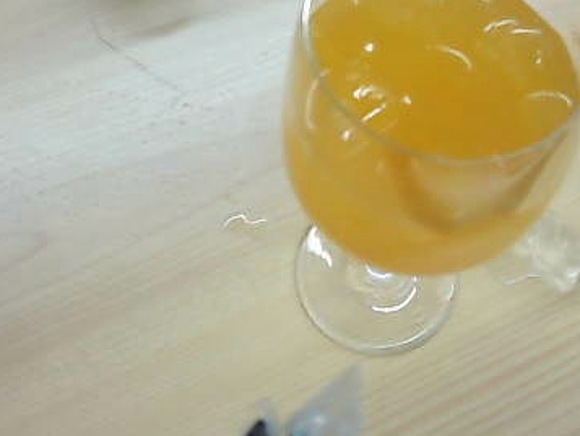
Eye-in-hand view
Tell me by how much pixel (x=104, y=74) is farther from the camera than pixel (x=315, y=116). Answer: Behind pixel (x=315, y=116), at a greater camera distance, sits pixel (x=104, y=74), by 212 millimetres.
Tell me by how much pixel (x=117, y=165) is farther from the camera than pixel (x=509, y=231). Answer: Behind pixel (x=509, y=231), at a greater camera distance, sits pixel (x=117, y=165), by 177 millimetres.
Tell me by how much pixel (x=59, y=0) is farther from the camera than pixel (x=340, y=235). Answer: Behind pixel (x=340, y=235), at a greater camera distance, sits pixel (x=59, y=0), by 197 millimetres.
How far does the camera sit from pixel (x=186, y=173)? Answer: The distance from the camera to pixel (x=186, y=173) is 353 millimetres.
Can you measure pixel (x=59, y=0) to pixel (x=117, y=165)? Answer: Pixel (x=59, y=0) and pixel (x=117, y=165) are 100 millimetres apart.
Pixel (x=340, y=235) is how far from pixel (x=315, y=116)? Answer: The segment joining pixel (x=315, y=116) and pixel (x=340, y=235) has a length of 40 millimetres.
